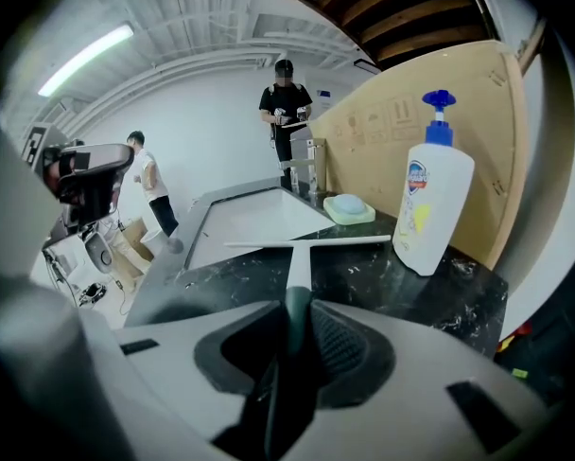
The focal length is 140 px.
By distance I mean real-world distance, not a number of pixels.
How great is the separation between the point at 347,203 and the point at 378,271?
179mm

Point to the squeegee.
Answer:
[300,251]

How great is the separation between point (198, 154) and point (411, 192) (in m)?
2.615

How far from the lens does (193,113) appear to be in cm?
158.7

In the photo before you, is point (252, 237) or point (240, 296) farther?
point (252, 237)

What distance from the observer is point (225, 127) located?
1852 millimetres

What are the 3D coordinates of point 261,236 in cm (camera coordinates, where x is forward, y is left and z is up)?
(28.1, 5.2, -1.1)

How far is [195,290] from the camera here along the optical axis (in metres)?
0.165

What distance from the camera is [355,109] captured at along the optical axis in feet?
0.717

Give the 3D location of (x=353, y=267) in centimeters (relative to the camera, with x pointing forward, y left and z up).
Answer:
(16.9, -8.4, -4.8)

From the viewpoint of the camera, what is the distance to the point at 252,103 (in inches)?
71.19

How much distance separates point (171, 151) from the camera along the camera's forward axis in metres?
1.721

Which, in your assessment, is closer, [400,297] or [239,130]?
[400,297]

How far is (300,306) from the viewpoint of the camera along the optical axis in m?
0.103

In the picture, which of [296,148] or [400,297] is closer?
[400,297]

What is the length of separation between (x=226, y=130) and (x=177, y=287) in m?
2.508

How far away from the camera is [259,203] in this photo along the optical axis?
0.492m

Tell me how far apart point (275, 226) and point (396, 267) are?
0.237 metres
